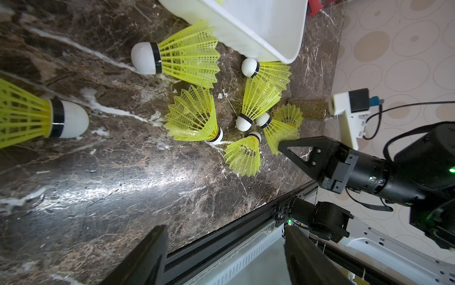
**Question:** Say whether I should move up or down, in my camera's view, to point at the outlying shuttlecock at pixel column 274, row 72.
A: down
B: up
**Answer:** B

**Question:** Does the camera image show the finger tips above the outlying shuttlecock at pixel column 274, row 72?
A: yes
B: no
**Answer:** B

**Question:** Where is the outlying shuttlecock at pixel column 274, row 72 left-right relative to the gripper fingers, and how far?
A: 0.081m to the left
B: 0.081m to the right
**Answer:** B

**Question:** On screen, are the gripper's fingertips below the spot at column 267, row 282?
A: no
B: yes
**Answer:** A

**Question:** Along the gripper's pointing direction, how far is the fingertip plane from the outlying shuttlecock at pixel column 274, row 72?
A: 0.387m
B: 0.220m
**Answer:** B

